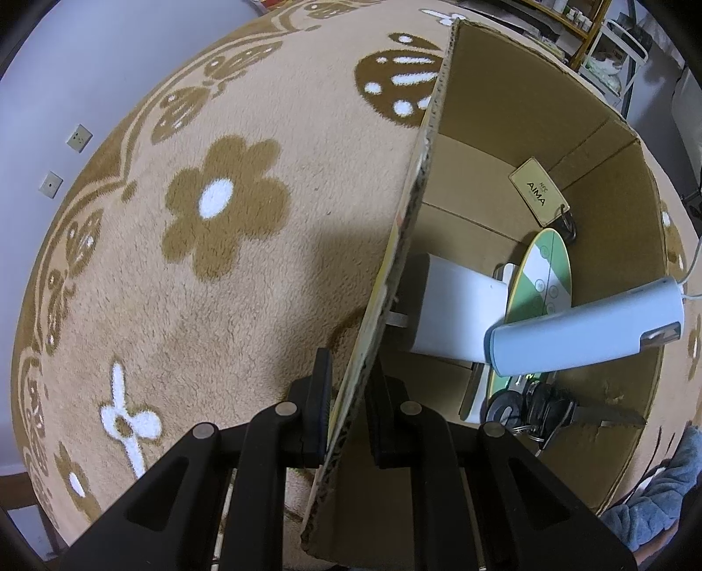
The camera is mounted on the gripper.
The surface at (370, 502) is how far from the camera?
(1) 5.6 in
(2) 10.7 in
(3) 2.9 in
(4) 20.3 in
1
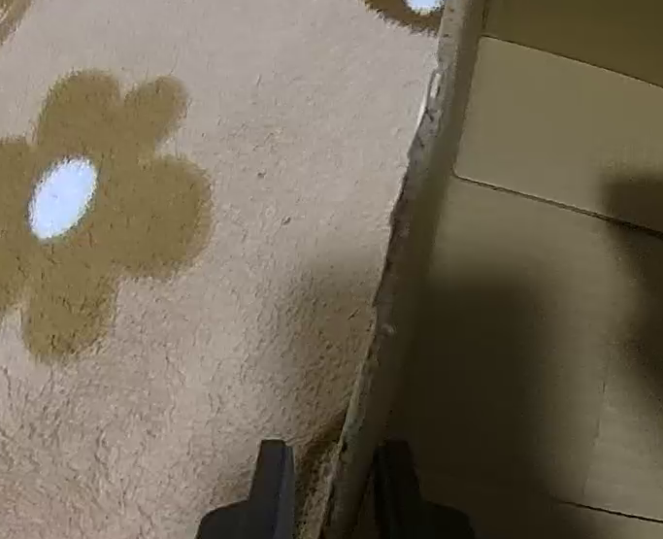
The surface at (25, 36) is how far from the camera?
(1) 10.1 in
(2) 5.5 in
1
